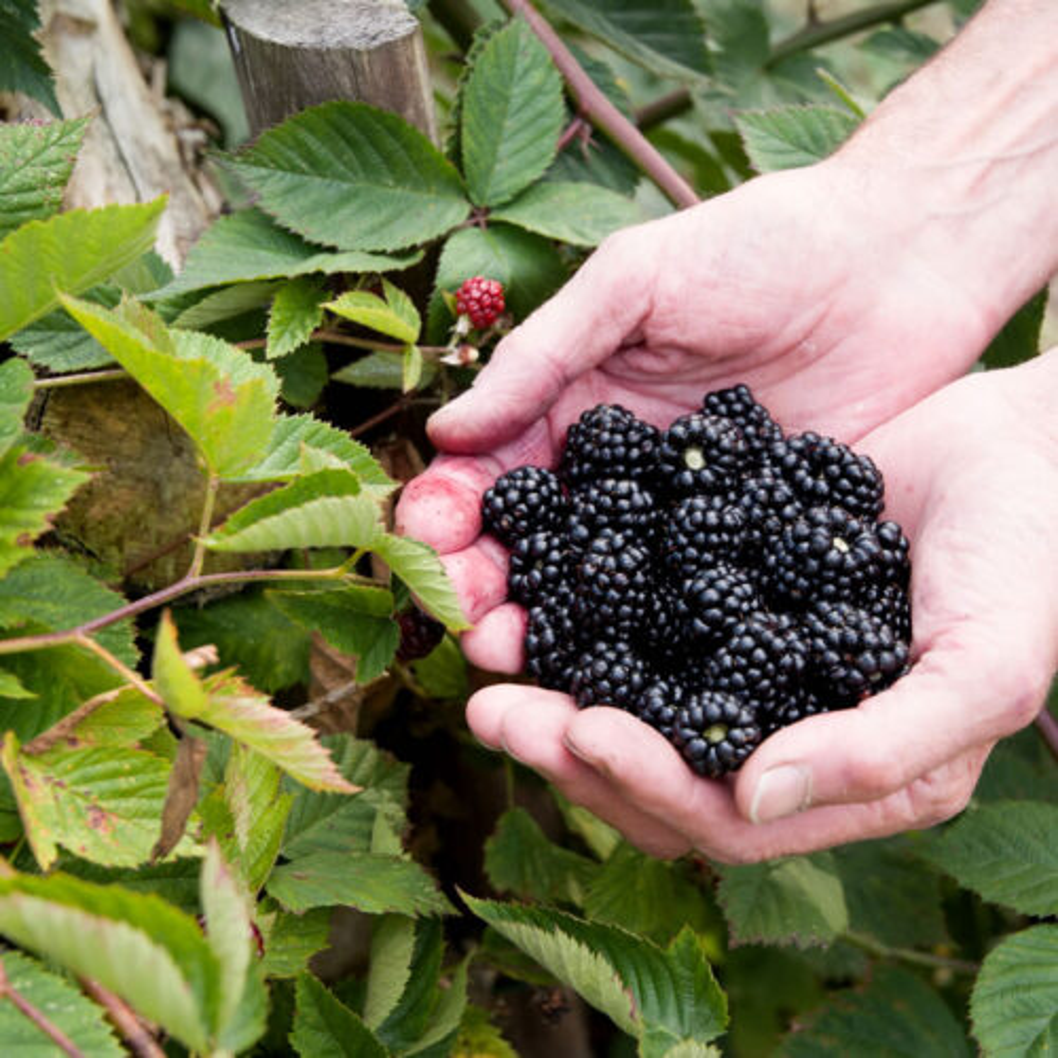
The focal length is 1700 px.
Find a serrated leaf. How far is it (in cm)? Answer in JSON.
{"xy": [267, 257], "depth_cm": 43.8}
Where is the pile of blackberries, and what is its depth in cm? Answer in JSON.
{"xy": [707, 572], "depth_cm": 41.9}
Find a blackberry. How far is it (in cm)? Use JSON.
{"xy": [828, 475], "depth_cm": 43.9}
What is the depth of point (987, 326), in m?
0.51
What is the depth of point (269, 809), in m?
0.37
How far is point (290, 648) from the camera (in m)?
0.44
